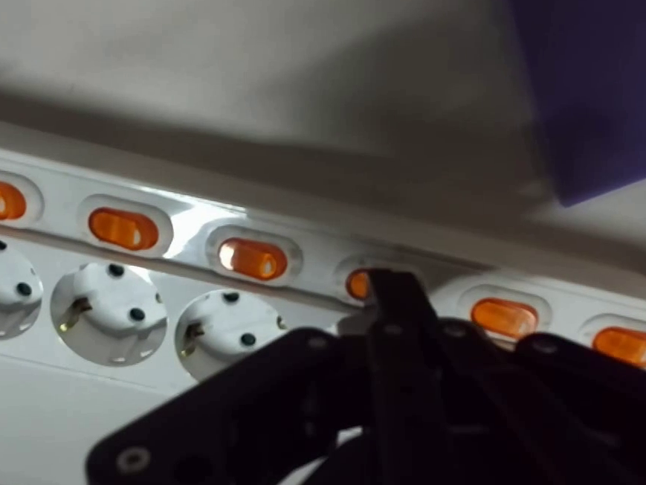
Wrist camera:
<question>How far away does the spot at pixel [180, 205] sit from the point where this was shot? In inches, please.</question>
<answer>6.6 inches</answer>
<question>depth from camera for the spot at pixel [9, 156]
In inches, please.</question>
<answer>6.4 inches</answer>
<question>farther from camera: the spot at pixel [375, 259] than the spot at pixel [398, 196]?</question>
<answer>no</answer>
<question>What's the distance from my viewpoint to the spot at pixel [362, 204]? In inches, please.</question>
<answer>8.0 inches</answer>
<question>What's the distance from my viewpoint to the spot at pixel [521, 206]? In inches, please.</question>
<answer>8.1 inches</answer>
